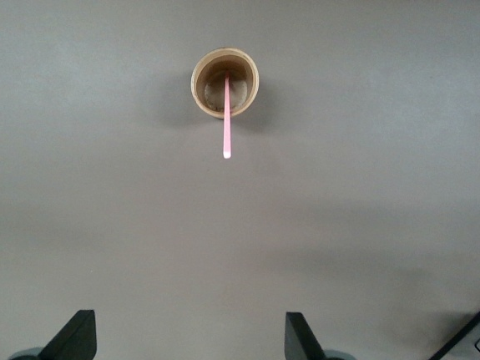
Fingertips to the tan cup: how far? Measure in metres. Just the number.
0.409
